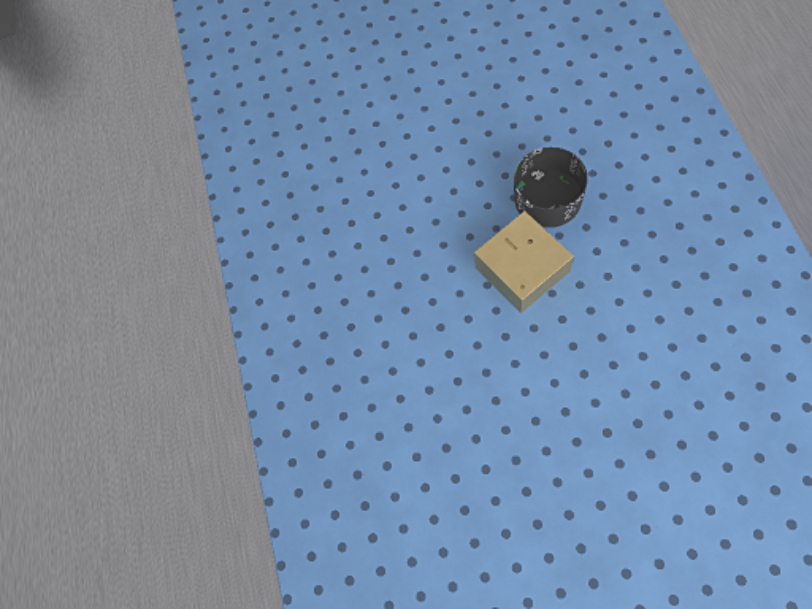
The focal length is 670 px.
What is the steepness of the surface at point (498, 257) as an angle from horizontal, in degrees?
roughly 0 degrees
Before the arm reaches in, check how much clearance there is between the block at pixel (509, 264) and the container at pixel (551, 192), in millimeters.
roughly 8 millimeters
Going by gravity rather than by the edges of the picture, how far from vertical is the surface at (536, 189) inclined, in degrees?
roughly 90 degrees
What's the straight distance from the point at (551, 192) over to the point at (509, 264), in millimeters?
roughly 132 millimeters
